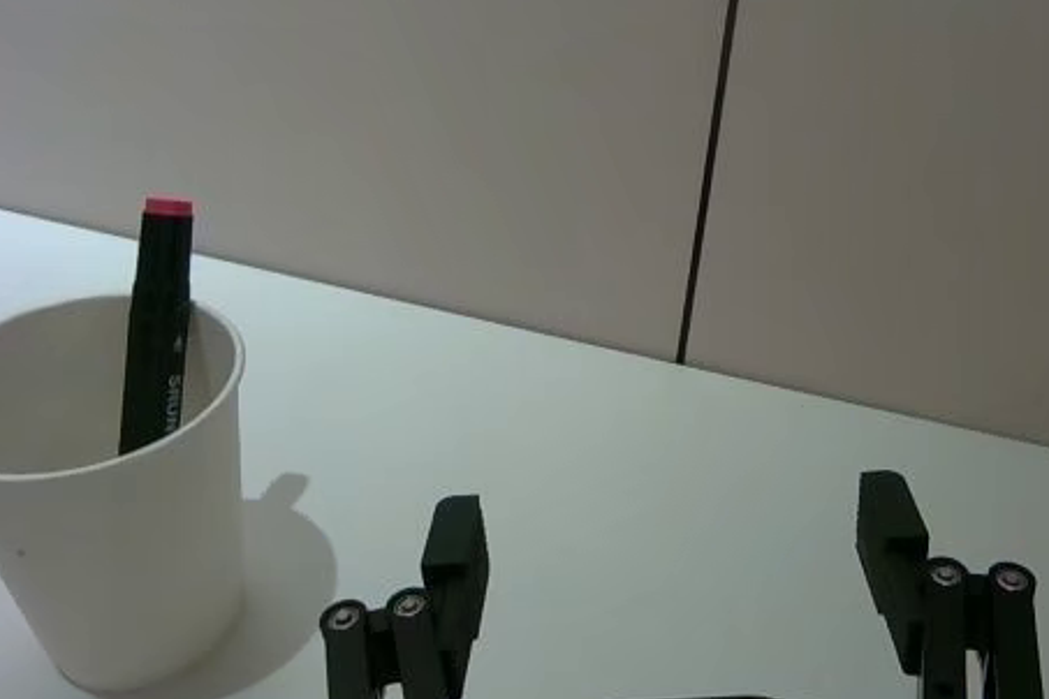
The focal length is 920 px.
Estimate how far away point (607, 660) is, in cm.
34.9
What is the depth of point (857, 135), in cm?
41.7
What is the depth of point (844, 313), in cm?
46.4
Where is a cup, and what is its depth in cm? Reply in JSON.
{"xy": [86, 521], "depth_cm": 25.4}
